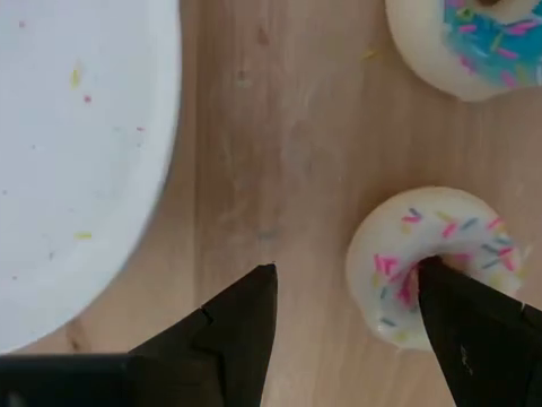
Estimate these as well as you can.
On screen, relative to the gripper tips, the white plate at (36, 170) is higher.
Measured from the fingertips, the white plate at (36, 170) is 10 cm away.
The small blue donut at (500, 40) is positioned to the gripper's right.
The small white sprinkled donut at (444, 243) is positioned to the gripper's right.
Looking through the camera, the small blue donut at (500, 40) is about 8 cm away.
